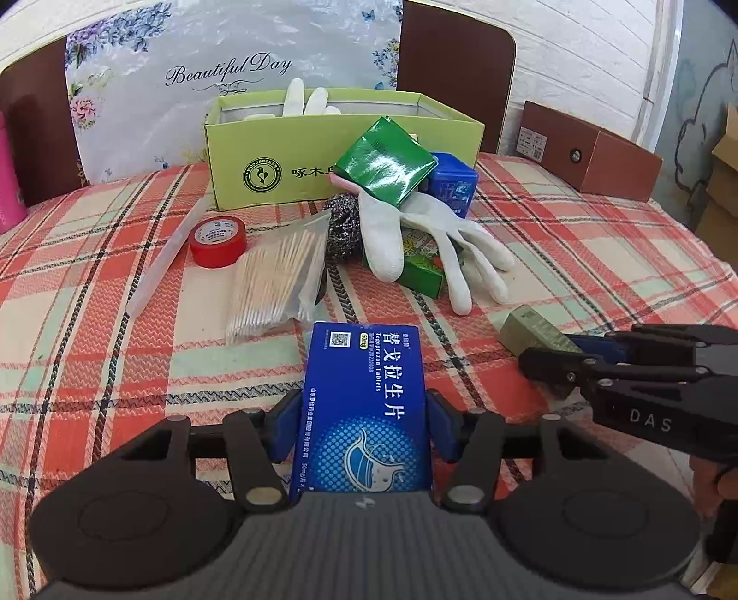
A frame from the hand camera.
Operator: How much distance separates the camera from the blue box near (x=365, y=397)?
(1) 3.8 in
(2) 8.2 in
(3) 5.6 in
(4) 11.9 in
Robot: (3) 5.6 in
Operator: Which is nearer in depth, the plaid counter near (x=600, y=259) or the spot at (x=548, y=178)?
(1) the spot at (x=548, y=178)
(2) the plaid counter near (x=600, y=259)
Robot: (2) the plaid counter near (x=600, y=259)
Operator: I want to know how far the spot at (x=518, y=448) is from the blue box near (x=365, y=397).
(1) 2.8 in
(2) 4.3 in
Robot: (1) 2.8 in
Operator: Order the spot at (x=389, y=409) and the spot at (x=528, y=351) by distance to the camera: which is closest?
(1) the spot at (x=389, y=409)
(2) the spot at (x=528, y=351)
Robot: (1) the spot at (x=389, y=409)
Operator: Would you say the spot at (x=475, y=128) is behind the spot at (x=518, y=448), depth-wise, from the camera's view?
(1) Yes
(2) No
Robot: (1) Yes
